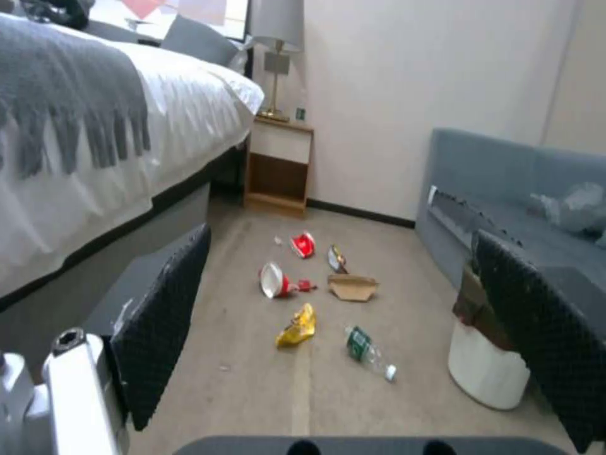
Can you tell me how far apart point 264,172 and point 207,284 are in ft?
3.450

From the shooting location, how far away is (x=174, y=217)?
1126mm

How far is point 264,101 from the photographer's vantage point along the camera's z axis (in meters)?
2.038

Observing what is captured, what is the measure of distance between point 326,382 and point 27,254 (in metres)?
0.648

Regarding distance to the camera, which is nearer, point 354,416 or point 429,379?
point 354,416

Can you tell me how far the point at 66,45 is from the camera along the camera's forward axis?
1.816 feet

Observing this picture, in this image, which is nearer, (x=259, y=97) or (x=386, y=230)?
(x=259, y=97)

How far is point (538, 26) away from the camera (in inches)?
75.89

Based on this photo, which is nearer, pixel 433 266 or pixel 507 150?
pixel 433 266

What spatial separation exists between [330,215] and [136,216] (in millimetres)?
1481

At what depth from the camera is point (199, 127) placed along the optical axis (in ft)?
3.605

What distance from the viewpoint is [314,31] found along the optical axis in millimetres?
1962

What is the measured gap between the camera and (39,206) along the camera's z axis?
0.485m

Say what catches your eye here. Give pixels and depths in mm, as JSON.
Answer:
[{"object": "trash can", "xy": [486, 366], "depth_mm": 808}]

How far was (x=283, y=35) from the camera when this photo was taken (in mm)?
1767

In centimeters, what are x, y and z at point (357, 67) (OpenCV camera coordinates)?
(34.9, -78.9, 199.9)

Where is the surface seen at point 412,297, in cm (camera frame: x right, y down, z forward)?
(46.6, 21.6, 132.3)

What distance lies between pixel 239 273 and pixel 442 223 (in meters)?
1.124
